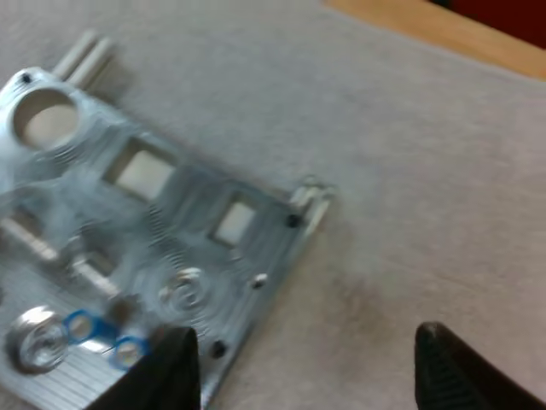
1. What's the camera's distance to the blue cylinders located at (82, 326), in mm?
~285 millimeters
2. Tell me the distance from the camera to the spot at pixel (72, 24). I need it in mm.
~443 millimeters
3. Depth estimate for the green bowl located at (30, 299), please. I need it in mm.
Not found
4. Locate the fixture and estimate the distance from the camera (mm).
(171, 222), 344 millimeters
